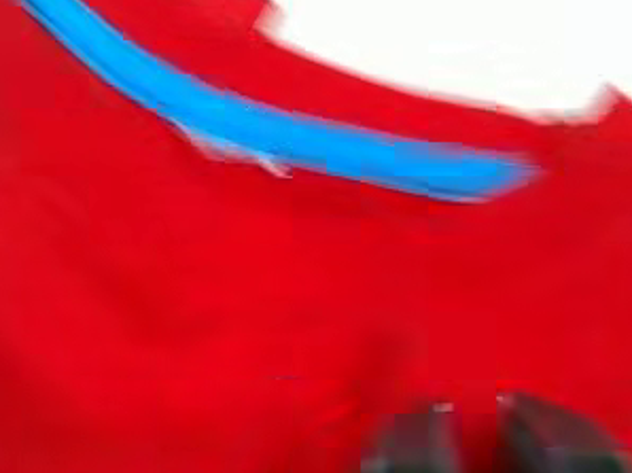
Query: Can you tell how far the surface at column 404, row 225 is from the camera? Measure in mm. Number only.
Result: 142
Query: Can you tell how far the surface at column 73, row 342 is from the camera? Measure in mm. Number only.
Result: 114
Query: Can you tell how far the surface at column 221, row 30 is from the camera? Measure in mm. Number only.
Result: 170
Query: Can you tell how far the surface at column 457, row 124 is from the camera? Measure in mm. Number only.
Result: 161
